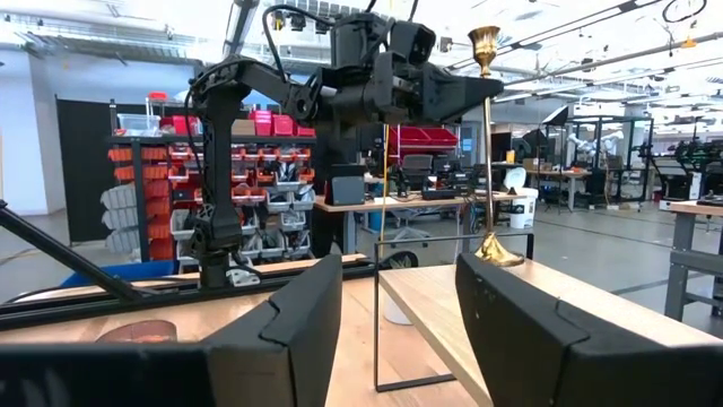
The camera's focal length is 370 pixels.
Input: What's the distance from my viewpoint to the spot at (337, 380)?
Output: Maybe 45 cm.
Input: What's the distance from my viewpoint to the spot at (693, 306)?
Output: Maybe 233 cm.
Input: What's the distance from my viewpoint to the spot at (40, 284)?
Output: Maybe 277 cm.
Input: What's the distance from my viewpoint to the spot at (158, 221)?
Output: Maybe 249 cm.
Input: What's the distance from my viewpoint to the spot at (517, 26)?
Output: Maybe 428 cm.
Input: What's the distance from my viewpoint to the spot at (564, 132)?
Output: Maybe 513 cm.
